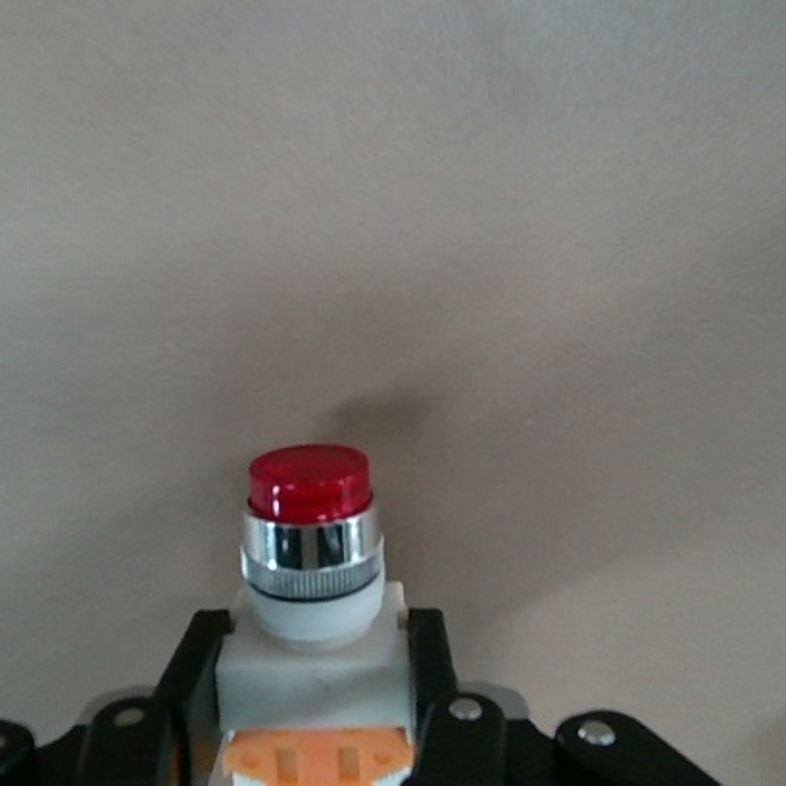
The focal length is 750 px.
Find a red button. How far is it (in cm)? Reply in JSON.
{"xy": [314, 483], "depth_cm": 13.6}
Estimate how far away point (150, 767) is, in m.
0.10
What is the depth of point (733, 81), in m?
0.15
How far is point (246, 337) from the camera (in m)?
0.16
